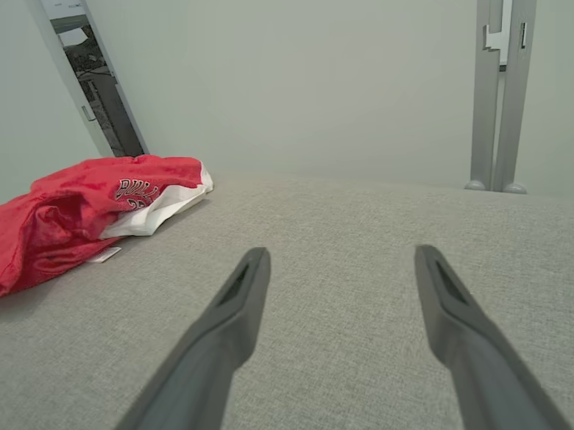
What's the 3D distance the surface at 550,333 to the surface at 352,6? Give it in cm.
61.0

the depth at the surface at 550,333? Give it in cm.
19.8

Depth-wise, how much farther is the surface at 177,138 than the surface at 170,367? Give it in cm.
101.1

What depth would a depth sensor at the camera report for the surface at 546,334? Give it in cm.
19.9

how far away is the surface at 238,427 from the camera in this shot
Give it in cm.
20.6

